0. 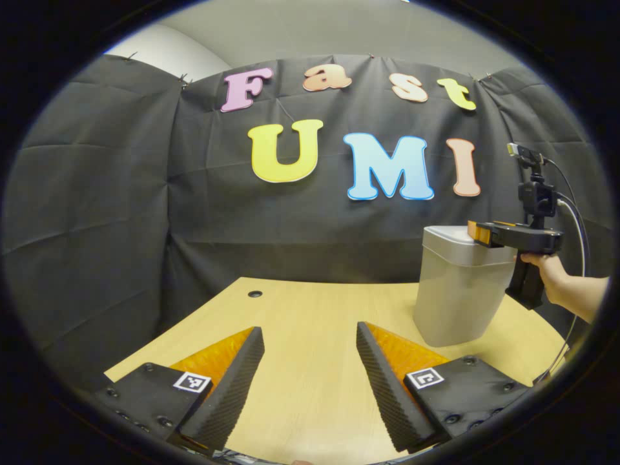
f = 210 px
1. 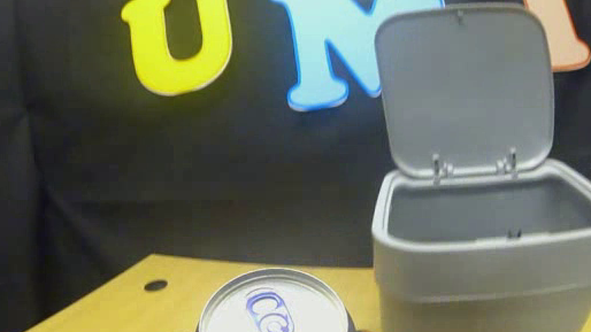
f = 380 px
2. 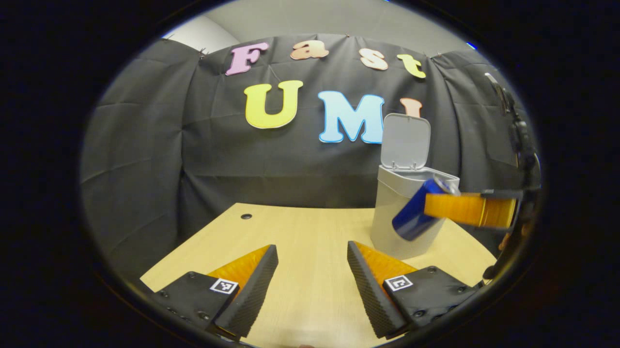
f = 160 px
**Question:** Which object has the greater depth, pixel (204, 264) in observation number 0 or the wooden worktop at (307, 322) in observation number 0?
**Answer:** Pixel (204, 264) in observation number 0.

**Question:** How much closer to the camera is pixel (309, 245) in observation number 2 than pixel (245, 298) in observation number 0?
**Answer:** 0.203 metres.

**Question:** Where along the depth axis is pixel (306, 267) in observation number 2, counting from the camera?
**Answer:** 0.393 metres.

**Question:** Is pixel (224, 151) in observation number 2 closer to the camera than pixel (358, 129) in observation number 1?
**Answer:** No.

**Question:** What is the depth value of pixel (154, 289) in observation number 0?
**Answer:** 0.772 metres.

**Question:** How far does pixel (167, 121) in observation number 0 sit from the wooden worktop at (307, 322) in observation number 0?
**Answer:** 1.302 metres.

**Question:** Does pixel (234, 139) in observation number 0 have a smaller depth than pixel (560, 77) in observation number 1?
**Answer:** No.

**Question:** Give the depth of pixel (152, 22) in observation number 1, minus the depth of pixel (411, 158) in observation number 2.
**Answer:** 0.264 metres.

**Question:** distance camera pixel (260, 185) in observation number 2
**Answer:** 0.831 metres.

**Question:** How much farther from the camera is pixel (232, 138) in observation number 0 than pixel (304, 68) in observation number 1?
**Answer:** 0.158 metres.

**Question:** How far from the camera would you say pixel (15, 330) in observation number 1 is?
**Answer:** 0.834 metres.

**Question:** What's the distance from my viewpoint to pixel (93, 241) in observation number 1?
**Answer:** 0.868 metres.

